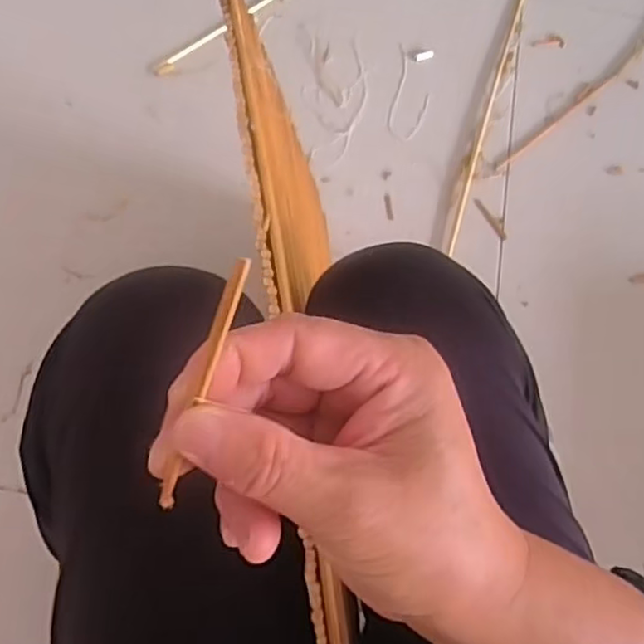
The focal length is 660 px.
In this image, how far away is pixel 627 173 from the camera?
83.5 centimetres

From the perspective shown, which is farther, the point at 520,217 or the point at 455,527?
the point at 520,217

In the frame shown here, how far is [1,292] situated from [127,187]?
7.46 inches

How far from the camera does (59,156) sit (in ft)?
2.663

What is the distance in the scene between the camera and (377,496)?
0.183 metres

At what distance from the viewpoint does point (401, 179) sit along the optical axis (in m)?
0.830

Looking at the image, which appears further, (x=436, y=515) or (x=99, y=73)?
(x=99, y=73)

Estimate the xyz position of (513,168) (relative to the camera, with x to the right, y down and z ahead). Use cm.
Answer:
(25.2, -20.1, 84.6)

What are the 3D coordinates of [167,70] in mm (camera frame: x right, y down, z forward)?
(-201, -329, 851)

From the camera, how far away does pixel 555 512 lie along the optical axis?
0.358 metres

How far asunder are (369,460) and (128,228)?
68.1 cm

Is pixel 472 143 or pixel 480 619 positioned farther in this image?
pixel 472 143

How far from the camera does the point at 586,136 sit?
0.853m

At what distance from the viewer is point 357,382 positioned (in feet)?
0.647

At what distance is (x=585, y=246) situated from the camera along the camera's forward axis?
0.820 meters

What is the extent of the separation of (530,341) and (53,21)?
737 mm

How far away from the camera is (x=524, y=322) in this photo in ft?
2.616

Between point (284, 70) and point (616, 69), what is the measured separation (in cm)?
46.4

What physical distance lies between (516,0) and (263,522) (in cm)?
93.3

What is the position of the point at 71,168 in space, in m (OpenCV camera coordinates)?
(-0.306, -0.188, 0.811)

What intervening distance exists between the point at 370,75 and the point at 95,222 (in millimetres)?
405
